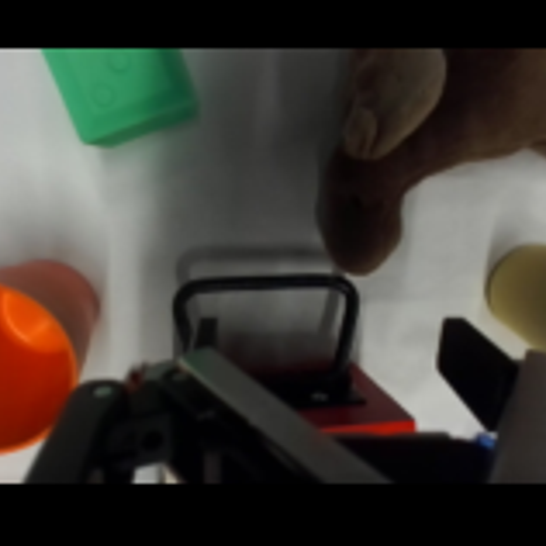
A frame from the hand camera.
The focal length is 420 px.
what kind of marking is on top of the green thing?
faint round shapes
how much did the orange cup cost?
i can't tell its price from a photo.
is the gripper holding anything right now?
it doesn't look like it's clearly gripping anything, though its left finger overlaps the red object with the black loop in view.
what is distance of the green block near (122, 91) to the camera
Tell me briefly.
0.181 metres from the camera.
distance camera the spot near (267, 319)
Tell me briefly.
The camera is 0.268 metres from the spot near (267, 319).
